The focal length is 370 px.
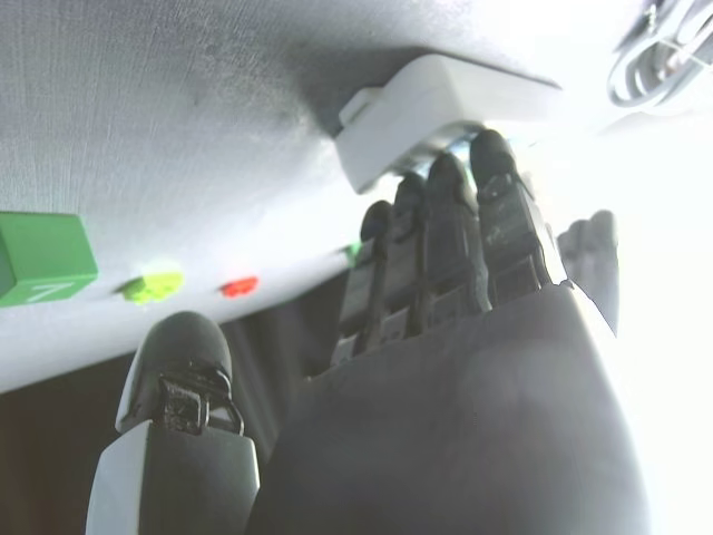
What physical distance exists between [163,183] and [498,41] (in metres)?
0.16

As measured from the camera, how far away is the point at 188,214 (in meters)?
0.20

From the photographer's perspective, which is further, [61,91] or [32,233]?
[32,233]

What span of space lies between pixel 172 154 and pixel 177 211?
0.06 m

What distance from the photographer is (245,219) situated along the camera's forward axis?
25.0 cm

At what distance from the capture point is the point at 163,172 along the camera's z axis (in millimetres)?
155

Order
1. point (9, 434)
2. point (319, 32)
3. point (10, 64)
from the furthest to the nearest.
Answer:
point (9, 434) → point (319, 32) → point (10, 64)

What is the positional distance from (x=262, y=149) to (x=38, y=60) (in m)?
0.09

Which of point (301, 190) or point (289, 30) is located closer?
point (289, 30)

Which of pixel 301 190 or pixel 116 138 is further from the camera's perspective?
pixel 301 190

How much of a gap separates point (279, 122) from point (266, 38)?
46 millimetres

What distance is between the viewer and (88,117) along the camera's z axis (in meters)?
0.11

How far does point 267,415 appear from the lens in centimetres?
81.1

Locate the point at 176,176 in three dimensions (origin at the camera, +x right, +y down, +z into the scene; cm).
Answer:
(-9.1, -4.8, 16.3)

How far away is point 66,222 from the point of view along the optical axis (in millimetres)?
152

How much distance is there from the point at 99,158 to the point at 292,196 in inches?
4.85

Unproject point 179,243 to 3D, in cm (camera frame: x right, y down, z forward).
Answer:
(-13.3, -2.7, 24.2)

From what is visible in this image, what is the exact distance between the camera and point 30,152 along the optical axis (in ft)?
0.37

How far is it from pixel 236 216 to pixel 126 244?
2.49 inches

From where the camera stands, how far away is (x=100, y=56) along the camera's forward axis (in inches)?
3.63

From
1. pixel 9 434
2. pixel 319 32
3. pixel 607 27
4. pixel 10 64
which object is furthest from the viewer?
pixel 9 434

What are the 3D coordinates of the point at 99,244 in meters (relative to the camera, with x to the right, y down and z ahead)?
(-0.151, -0.021, 0.195)

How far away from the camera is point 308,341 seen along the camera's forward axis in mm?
845
